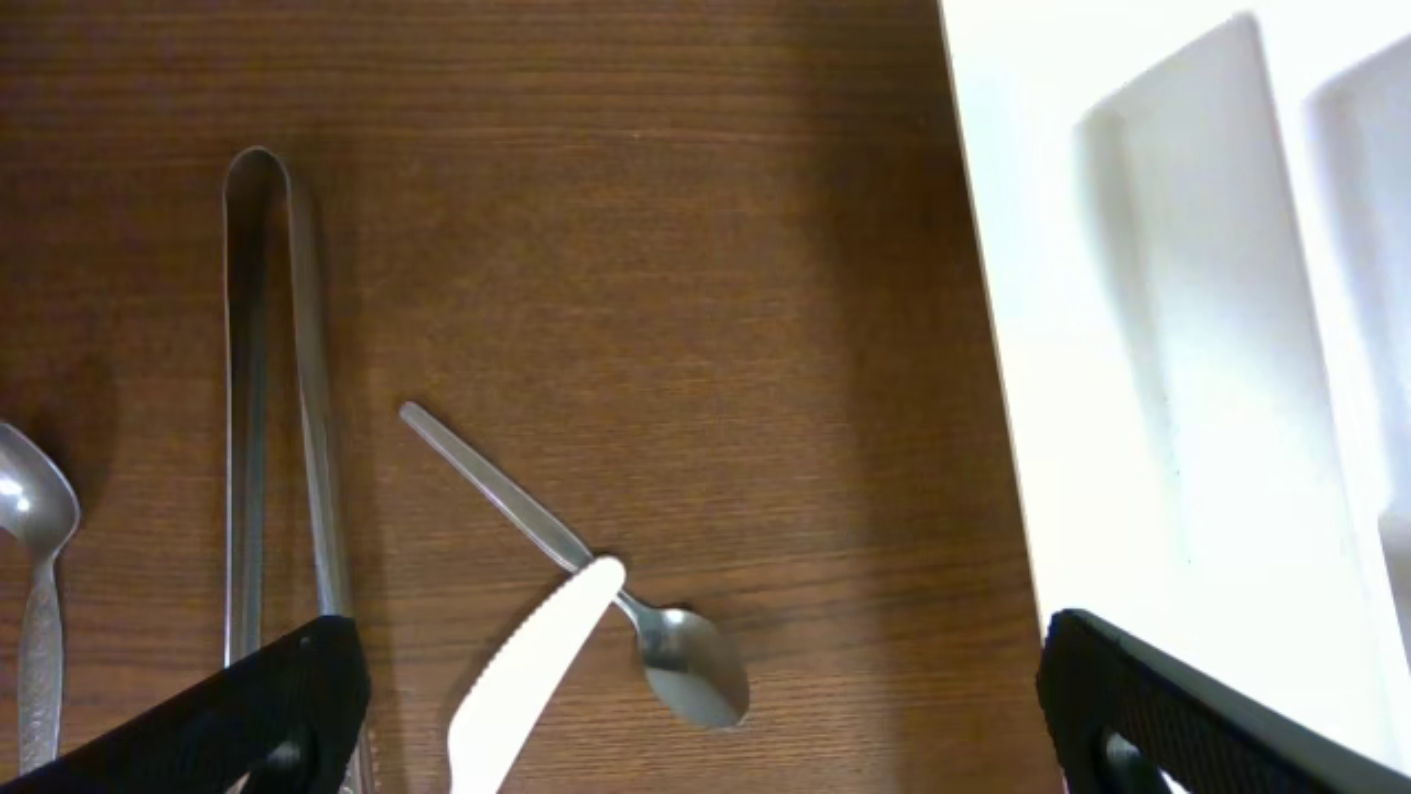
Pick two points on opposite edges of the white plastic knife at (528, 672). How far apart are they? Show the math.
Physical size: about 2.1 cm
Edges: (496, 653), (554, 688)
Size in pixels = sqrt((554 - 496)^2 + (688 - 653)^2) = 68 px
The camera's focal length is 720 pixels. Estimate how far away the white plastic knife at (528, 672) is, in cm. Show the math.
Distance = focal length * physical size / size in pixels = 720 * 2.1 / 68 = 22.2 cm
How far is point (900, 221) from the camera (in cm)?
24.2
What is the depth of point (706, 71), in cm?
24.3
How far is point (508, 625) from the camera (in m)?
0.222
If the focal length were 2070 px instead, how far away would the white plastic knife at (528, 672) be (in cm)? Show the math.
Distance = focal length * physical size / size in pixels = 2070 * 2.1 / 68 = 63.9 cm
